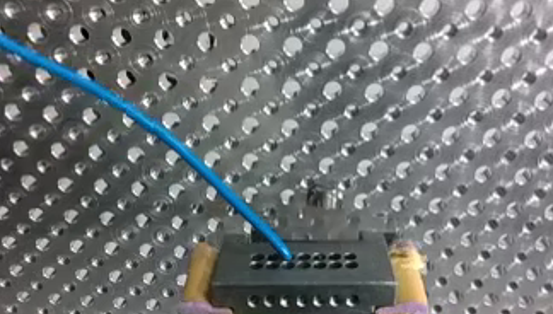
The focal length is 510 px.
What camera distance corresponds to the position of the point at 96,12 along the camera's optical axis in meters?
0.253

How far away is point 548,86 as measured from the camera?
0.246 meters

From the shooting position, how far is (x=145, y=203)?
290mm

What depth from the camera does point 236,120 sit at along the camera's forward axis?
26.6cm

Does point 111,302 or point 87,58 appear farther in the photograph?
point 111,302

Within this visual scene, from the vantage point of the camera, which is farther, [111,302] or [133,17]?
[111,302]

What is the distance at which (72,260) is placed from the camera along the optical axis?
308 mm

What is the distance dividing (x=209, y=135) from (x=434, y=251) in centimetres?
14.2

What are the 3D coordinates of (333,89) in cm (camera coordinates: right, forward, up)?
(2.8, 25.7, 3.3)

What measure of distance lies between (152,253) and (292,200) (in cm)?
9.1

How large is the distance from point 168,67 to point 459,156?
0.154 metres

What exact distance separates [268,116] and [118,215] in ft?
0.345

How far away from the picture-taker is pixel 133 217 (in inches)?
11.58

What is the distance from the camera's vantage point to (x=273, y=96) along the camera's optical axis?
0.260 metres

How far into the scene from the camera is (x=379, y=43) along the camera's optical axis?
0.807 ft

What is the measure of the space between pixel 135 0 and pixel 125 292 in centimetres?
17.1

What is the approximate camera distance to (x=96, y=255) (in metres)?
0.305

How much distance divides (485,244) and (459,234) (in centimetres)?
1.6

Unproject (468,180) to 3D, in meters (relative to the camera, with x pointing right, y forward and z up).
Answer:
(0.102, 0.268, -0.012)

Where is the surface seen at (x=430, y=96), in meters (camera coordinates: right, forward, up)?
(0.076, 0.253, 0.030)
